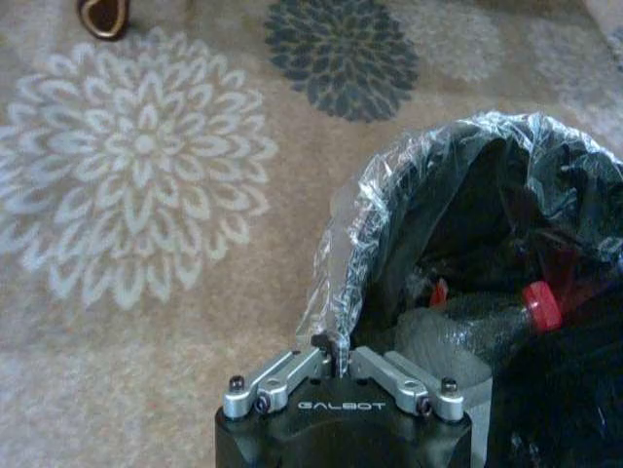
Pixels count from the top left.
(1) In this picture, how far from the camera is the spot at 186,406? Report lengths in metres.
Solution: 0.418 m
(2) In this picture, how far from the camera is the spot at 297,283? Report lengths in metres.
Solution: 0.512 m
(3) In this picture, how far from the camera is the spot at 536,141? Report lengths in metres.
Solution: 0.183 m
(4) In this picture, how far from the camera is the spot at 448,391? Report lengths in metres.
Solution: 0.123 m
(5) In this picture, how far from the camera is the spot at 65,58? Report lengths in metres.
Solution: 0.569 m
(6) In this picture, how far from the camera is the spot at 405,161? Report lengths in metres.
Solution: 0.182 m
